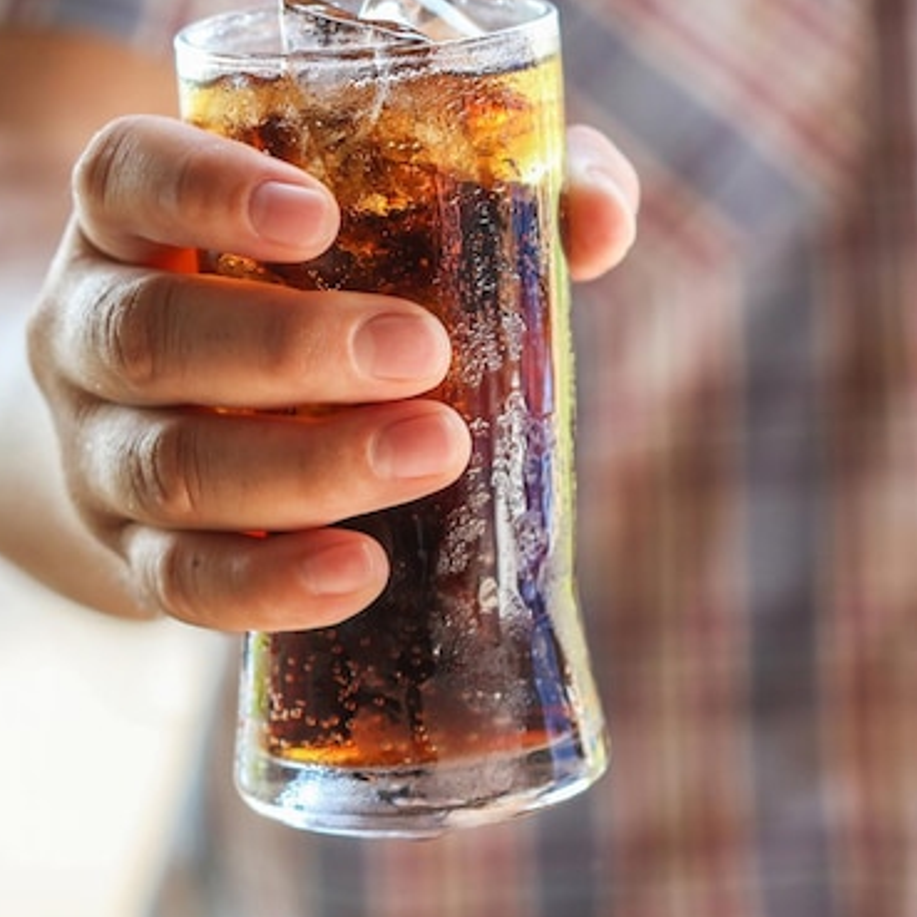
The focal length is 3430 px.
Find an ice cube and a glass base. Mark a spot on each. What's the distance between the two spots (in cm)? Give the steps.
Ice cube: at (336, 26), depth ≈ 55.5 cm
Glass base: at (416, 791), depth ≈ 56.6 cm
Gap across the image ≈ 12.6 cm
Depth gap = 56.6 - 55.5 = 1.1 cm
Distance = sqrt(gap across the image^2 + depth gap^2) = sqrt(12.6^2 + 1.1^2) = 12.6 cm
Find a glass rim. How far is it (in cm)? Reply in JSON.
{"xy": [267, 48], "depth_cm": 59.1}
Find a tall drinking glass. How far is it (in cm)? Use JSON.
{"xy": [498, 296], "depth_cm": 56.2}
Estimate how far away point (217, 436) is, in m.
0.54
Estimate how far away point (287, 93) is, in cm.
55.3
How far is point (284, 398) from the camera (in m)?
0.53
